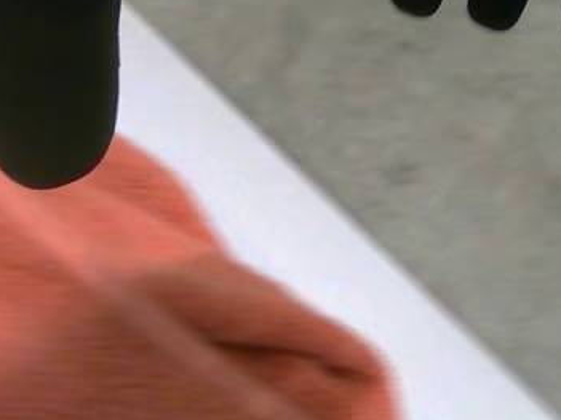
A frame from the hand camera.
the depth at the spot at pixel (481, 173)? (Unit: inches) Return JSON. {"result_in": 22.3}
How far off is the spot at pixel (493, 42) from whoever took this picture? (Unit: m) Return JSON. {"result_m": 0.542}
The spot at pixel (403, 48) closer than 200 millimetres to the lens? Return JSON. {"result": false}
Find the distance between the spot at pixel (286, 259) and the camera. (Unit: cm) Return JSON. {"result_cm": 51.9}
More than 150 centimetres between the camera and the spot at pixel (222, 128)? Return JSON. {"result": false}
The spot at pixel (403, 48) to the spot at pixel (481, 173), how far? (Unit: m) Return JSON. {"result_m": 0.139}
